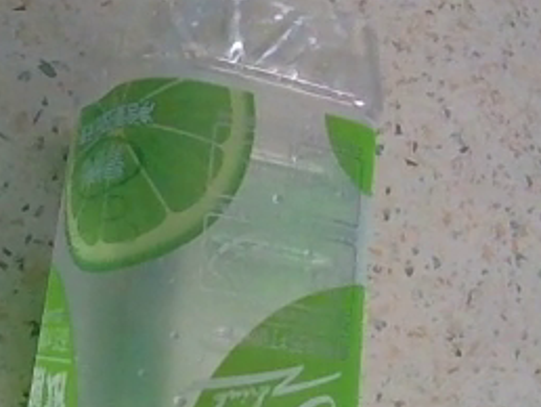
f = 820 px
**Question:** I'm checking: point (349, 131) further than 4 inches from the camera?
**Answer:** Yes.

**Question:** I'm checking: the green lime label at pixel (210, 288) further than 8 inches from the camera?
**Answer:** No.

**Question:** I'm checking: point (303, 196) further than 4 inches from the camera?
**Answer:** Yes.

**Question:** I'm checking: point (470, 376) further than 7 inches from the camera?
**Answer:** Yes.

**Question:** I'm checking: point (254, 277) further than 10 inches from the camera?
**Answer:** No.

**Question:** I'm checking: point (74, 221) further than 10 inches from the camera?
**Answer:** No.

